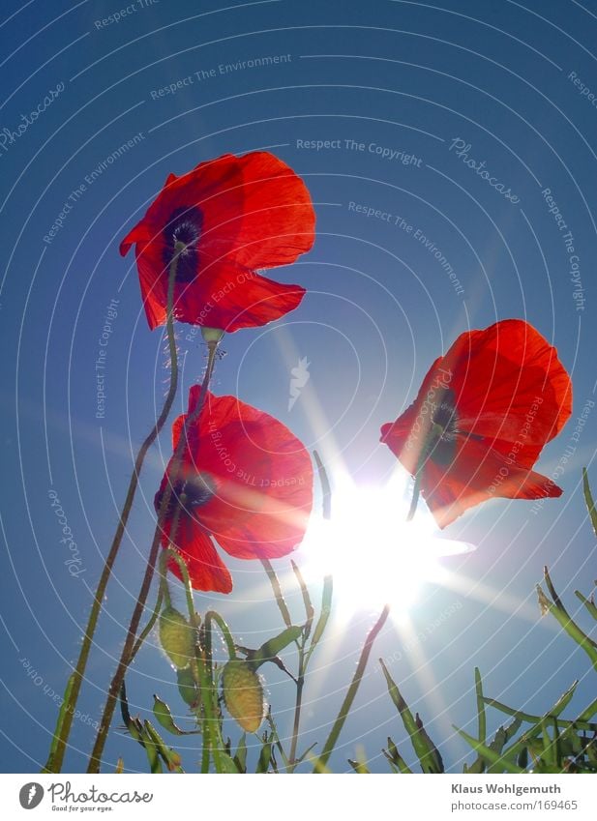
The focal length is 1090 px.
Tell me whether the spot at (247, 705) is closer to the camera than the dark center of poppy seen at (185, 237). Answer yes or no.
yes
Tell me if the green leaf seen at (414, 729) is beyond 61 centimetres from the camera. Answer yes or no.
no
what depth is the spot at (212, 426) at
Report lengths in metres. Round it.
~0.32 metres
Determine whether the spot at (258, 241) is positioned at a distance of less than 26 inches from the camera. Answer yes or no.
yes
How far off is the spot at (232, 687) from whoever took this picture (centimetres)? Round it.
~28 centimetres
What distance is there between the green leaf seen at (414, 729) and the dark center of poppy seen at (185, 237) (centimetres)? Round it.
~15 centimetres
